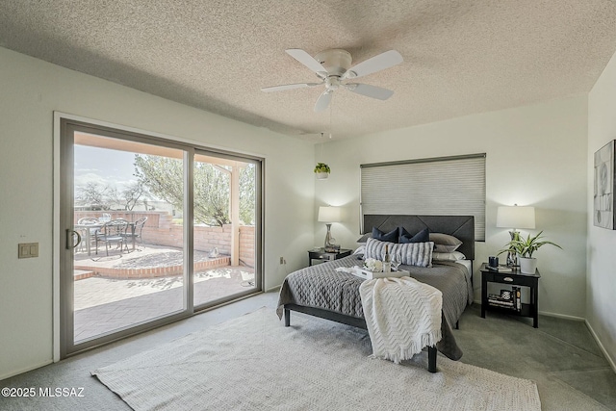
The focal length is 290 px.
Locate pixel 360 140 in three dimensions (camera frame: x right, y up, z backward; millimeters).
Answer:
(932, 1163, -5211)

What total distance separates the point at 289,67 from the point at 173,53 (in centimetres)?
97

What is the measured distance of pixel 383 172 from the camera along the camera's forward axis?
16.2ft

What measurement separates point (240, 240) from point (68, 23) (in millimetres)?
3111

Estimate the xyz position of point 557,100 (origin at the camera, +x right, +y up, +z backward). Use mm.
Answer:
(3013, 1266, -3539)

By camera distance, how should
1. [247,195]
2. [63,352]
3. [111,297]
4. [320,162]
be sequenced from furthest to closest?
[320,162] → [247,195] → [111,297] → [63,352]

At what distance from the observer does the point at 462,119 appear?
4188mm

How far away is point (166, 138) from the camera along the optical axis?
11.3 feet

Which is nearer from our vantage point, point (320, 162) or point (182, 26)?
point (182, 26)

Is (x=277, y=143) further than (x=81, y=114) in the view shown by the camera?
Yes

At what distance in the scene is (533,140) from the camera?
371cm

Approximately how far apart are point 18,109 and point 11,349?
196 cm

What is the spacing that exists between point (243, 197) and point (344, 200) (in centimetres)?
187

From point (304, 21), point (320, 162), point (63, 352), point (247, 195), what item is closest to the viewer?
point (304, 21)

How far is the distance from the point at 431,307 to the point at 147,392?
223cm

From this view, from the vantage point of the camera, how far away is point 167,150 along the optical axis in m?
3.56

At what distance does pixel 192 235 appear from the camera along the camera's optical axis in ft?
12.2

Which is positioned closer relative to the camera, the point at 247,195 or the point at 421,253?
the point at 421,253

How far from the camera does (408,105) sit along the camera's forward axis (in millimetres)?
3686

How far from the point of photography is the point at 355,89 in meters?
2.54

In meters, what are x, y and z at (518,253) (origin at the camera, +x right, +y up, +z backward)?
(2.55, -0.58, -3.55)

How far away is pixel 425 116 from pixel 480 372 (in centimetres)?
317

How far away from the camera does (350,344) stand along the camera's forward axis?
9.37 ft
